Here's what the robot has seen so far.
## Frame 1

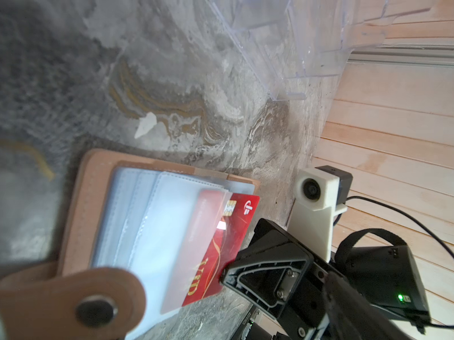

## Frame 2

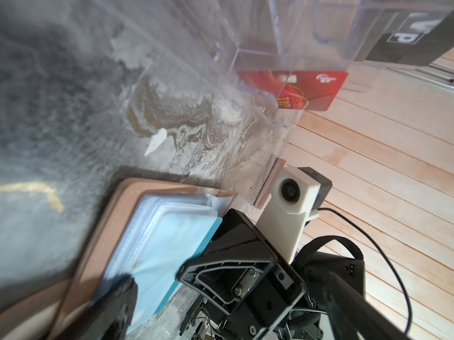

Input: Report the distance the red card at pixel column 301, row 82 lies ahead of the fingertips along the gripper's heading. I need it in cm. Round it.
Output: 5 centimetres
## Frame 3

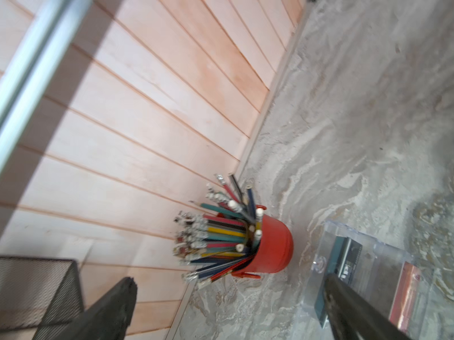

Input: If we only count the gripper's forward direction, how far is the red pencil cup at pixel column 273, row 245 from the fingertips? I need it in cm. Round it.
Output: 15 centimetres
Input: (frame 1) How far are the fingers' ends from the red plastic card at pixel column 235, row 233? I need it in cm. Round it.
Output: 6 centimetres
